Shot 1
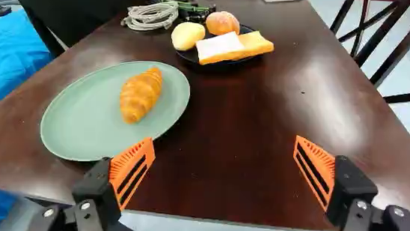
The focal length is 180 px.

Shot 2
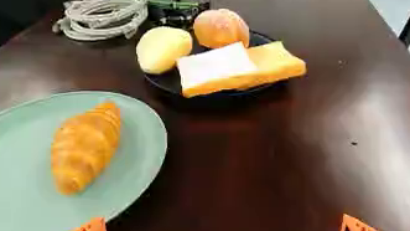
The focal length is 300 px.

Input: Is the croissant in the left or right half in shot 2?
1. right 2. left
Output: 2
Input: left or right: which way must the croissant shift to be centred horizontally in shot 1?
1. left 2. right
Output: 2
